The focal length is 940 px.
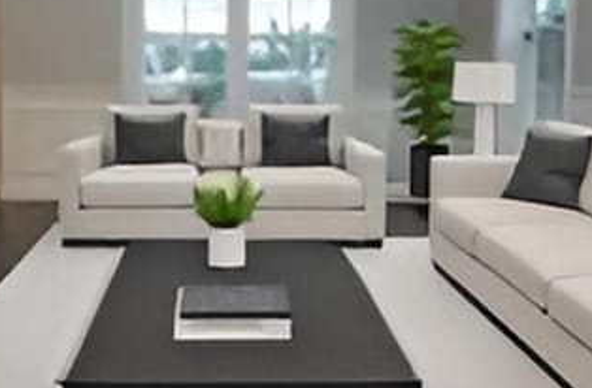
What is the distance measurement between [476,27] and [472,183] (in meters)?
3.05

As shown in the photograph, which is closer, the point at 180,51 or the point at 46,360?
the point at 46,360

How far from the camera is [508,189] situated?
199 inches

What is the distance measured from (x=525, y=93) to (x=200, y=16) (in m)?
2.84

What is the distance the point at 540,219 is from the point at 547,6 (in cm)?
313

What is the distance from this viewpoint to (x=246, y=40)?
8264 millimetres

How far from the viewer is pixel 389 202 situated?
25.5ft

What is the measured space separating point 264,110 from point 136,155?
928 mm

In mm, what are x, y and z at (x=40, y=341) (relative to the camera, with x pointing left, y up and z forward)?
(1052, -610, 3825)

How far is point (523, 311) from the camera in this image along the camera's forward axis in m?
3.73

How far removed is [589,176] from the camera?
4.67 meters

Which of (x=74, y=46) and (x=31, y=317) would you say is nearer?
(x=31, y=317)

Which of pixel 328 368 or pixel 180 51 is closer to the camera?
pixel 328 368

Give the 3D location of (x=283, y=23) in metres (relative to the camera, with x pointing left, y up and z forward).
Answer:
(0.11, 1.52, 8.32)

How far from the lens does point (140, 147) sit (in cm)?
623

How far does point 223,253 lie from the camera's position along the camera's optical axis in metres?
3.73

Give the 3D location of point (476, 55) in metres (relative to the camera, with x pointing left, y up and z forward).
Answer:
(-1.50, 1.16, 7.92)

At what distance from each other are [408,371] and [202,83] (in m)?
6.06

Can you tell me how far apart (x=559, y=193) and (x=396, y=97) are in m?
3.60

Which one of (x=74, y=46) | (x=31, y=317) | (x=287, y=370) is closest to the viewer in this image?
(x=287, y=370)

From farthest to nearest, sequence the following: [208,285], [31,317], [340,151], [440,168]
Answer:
[340,151] > [440,168] > [31,317] > [208,285]

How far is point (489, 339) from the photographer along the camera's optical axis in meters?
3.98

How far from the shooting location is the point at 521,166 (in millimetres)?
5035
